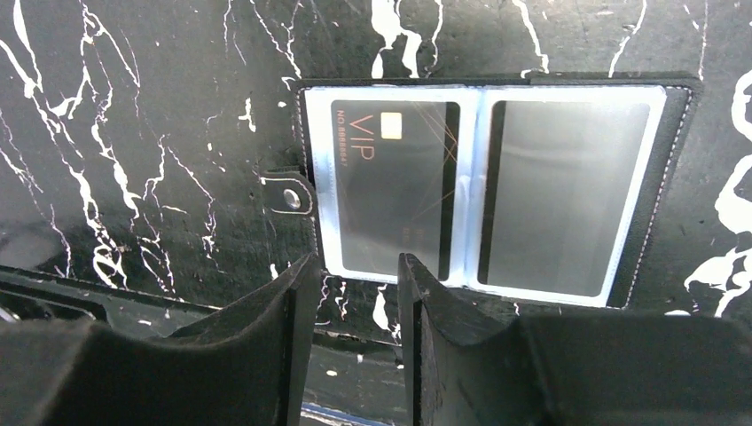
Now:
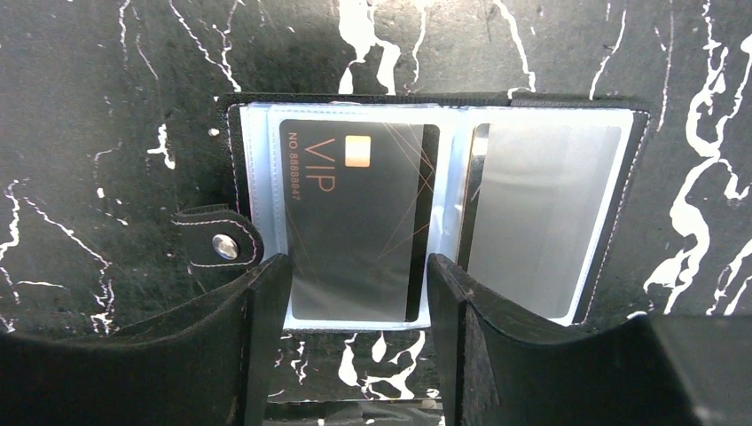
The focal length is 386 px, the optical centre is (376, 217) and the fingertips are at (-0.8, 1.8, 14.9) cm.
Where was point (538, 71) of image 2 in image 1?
[551, 53]
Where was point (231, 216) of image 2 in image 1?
[297, 177]
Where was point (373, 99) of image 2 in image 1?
[407, 82]
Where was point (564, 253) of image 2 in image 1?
[592, 231]
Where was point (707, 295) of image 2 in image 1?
out of view
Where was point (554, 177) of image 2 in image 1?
[575, 153]
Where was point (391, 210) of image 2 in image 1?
[421, 177]
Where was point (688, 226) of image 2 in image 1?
[739, 223]
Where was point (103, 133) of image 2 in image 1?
[212, 103]
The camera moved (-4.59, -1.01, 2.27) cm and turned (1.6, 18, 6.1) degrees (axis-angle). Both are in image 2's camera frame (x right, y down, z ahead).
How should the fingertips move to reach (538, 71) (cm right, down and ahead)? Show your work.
Match in image 1: (551, 53)
Lens distortion: small
Corrected for the turn = (551, 53) rotated by (-1.6, -18, -6.1) degrees = (403, 68)
Shift in x = 403 - 538 = -135 px
Pixels from centre = 403 - 376 = 27 px
Depth = (focal length * move right - pixels from centre * move ahead) / shift = (386 * (-4.59) - 27 * 2.27) / (-135) = (-1771.74 - 61.29) / (-135) = -1833.03 / (-135) = 13.6 cm
Right of the camera = (x - centre x) * depth / focal length = (538 - 376) * 13.6 / 386 = 5.7 cm
Down from the camera = (y - centre y) * depth / focal length = (71 - 217) * 13.6 / 386 = -5.1 cm
Offset = (right, down, depth) - fingertips = (5.7, -5.1, 13.6) - (-0.8, 1.8, 14.9) = (6.5, -6.9, -1.3) cm
Between the fingers? no
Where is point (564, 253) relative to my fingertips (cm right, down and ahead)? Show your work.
Match in image 1: (592, 231)
Lens distortion: small
Corrected for the turn = (592, 231) rotated by (-1.6, -18, -6.1) degrees = (454, 225)
Shift in x = 454 - 564 = -110 px
Pixels from centre = 454 - 376 = 78 px
Depth = (focal length * move right - pixels from centre * move ahead) / shift = (386 * (-4.59) - 78 * 2.27) / (-110) = (-1771.74 - 177.06) / (-110) = -1948.8 / (-110) = 17.7 cm
Right of the camera = (x - centre x) * depth / focal length = (564 - 376) * 17.7 / 386 = 8.6 cm
Down from the camera = (y - centre y) * depth / focal length = (253 - 217) * 17.7 / 386 = 1.7 cm
Offset = (right, down, depth) - fingertips = (8.6, 1.7, 17.7) - (-0.8, 1.8, 14.9) = (9.4, -0.1, 2.8) cm
Between the fingers? no
